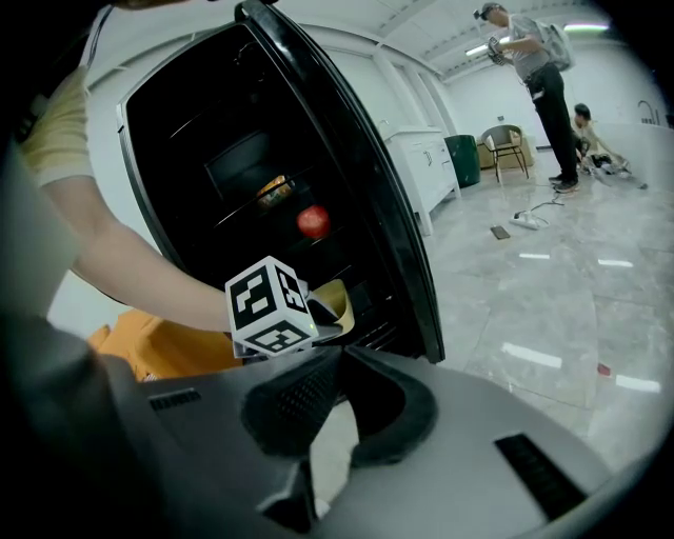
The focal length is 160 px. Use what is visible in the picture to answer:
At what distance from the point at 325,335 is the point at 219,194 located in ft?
1.789

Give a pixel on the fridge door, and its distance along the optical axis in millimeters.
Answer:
(354, 173), 215 millimeters

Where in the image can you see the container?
(328,301)

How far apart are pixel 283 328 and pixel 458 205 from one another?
1.737 m

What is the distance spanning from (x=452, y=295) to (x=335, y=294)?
50.3cm

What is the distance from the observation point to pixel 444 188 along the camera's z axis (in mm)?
1205

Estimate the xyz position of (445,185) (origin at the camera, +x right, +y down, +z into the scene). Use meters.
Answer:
(0.950, -0.729, 1.216)

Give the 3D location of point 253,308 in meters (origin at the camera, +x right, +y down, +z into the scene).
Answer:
(-0.083, 0.041, 0.136)

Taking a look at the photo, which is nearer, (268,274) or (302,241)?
(268,274)

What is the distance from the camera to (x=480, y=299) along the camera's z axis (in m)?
0.481

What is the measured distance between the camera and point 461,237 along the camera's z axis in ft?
2.797

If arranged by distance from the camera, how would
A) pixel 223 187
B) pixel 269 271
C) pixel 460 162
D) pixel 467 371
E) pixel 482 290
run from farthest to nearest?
pixel 460 162, pixel 482 290, pixel 223 187, pixel 467 371, pixel 269 271

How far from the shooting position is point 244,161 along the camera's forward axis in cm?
42.6

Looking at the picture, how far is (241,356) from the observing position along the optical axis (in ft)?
0.667

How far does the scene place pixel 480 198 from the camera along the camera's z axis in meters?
1.161

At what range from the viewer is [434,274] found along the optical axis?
0.729 metres

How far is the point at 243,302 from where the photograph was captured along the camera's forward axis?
0.463 feet

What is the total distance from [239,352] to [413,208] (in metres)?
1.216

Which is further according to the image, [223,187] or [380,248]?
[223,187]
